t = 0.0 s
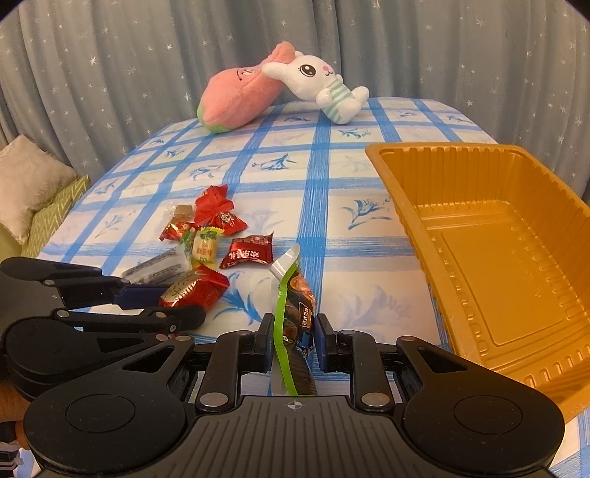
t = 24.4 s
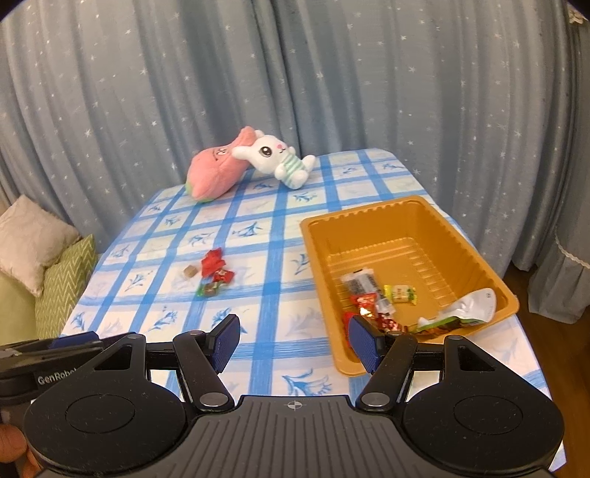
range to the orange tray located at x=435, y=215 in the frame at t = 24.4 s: 37.3 cm
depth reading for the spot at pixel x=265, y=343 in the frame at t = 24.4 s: 33.8 cm
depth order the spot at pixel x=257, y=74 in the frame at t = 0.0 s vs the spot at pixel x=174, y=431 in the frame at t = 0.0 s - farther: the spot at pixel x=257, y=74 in the frame at t = 0.0 s
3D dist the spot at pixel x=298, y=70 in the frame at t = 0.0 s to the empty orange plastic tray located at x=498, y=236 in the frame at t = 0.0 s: 39.0 cm
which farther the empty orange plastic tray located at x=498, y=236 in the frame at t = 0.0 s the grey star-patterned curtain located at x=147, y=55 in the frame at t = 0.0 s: the grey star-patterned curtain
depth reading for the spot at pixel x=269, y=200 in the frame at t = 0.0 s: 31.2 cm
